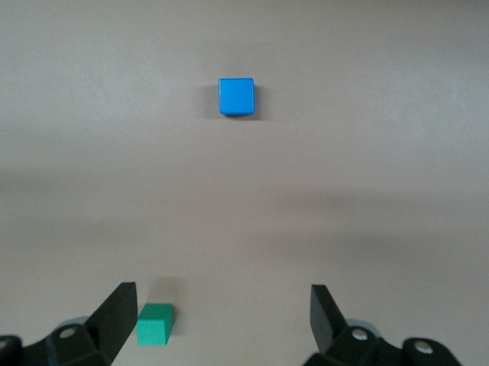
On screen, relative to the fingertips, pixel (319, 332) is lower.
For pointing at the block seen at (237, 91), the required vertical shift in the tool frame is up.
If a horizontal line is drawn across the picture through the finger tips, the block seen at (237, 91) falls above it.
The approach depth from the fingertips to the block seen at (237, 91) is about 0.277 m.
